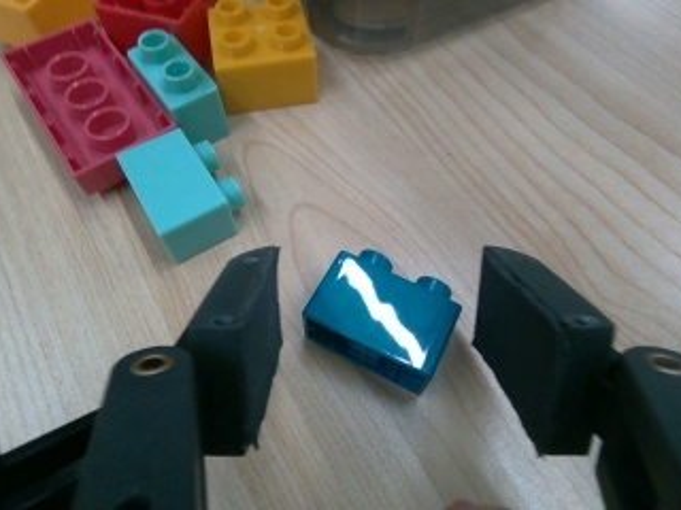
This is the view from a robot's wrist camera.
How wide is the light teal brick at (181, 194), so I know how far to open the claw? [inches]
roughly 0.8 inches

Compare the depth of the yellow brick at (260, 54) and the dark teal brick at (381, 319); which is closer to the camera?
the dark teal brick

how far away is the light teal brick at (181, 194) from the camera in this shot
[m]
roughly 0.119 metres

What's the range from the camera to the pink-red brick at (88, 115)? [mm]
roughly 140 millimetres

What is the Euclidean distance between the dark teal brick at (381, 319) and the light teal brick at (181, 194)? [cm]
roughly 6.4 centimetres

